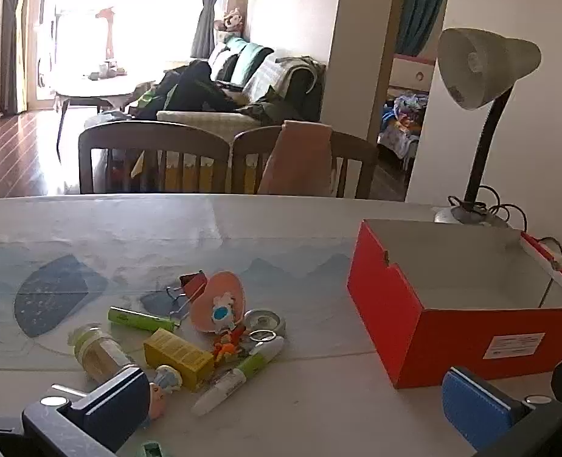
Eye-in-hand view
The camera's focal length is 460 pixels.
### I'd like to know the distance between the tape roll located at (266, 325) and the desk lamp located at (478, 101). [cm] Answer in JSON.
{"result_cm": 48.4}

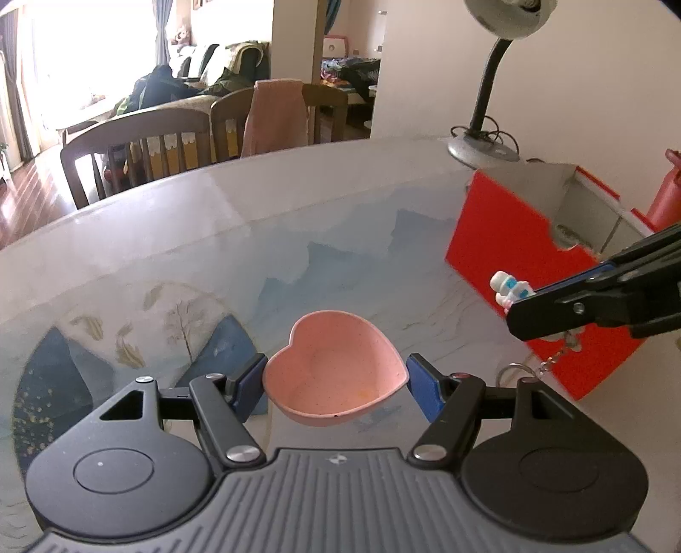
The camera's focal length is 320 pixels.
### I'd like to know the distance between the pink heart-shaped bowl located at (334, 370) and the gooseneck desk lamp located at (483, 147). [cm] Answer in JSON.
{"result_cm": 58.1}

